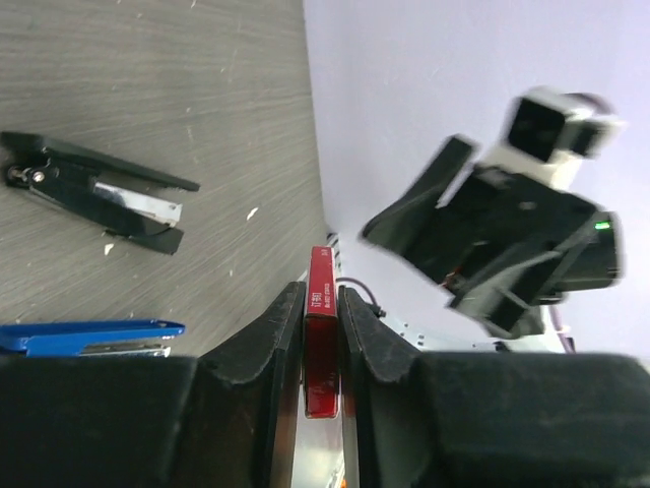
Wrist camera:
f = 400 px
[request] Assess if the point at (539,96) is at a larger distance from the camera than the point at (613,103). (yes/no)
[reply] no
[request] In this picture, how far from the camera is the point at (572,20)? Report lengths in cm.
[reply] 61.9 cm
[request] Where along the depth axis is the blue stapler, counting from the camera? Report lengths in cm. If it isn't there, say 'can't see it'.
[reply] 27.0 cm
